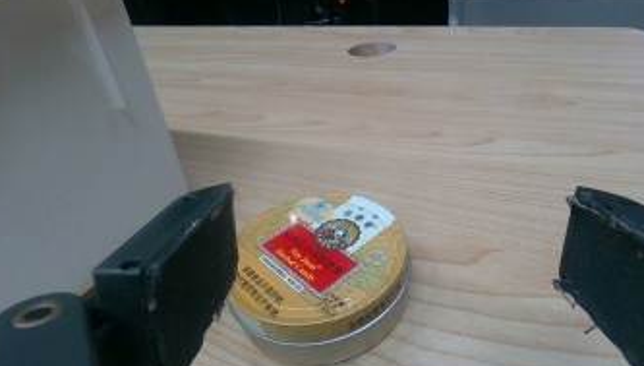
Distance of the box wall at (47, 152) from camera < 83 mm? no
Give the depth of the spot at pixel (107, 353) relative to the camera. The camera is 63 mm from the spot at pixel (107, 353).
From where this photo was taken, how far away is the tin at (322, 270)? It's roughly 152 mm from the lens.
